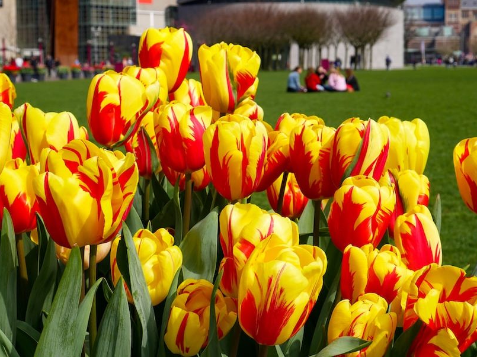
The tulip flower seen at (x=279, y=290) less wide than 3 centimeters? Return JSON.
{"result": false}
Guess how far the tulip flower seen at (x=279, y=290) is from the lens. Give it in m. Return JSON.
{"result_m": 0.807}
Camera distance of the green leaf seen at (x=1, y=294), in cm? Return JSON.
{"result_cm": 83.5}
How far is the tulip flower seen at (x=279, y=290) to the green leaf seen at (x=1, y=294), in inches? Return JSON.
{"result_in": 8.3}
